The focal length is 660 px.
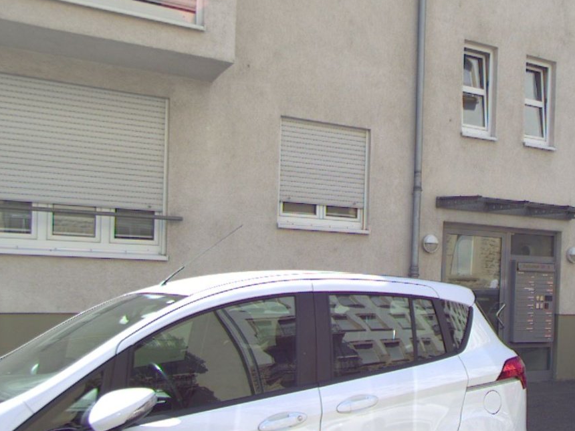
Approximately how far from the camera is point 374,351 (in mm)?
4203

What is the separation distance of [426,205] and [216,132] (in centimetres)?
293

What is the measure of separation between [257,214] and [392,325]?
3.86 meters

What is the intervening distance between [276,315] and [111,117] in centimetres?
460

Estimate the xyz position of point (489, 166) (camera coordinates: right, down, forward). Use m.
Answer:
(2.85, -0.67, 9.19)

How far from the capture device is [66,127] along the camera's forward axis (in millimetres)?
7114

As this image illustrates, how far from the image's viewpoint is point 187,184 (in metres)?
7.51

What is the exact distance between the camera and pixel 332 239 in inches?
322

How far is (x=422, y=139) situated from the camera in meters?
8.78

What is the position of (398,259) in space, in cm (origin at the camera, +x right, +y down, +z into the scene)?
(146, 55, 852)

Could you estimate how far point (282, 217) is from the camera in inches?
317

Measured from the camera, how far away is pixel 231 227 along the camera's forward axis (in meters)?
7.64

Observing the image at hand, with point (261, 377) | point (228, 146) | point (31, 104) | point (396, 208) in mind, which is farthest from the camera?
point (396, 208)

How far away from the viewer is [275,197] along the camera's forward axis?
7922 mm

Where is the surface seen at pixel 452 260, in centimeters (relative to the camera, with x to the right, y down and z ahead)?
(288, 74, 1129)

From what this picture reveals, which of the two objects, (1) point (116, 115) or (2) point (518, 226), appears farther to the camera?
(2) point (518, 226)

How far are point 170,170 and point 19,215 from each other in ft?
5.16

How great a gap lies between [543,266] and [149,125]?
593cm

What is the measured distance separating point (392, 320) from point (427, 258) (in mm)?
4755

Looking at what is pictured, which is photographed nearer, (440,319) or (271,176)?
(440,319)

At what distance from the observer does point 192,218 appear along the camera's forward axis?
7481mm

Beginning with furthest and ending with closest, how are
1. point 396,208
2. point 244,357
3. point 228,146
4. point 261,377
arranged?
point 396,208, point 228,146, point 244,357, point 261,377

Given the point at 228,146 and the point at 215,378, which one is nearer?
the point at 215,378
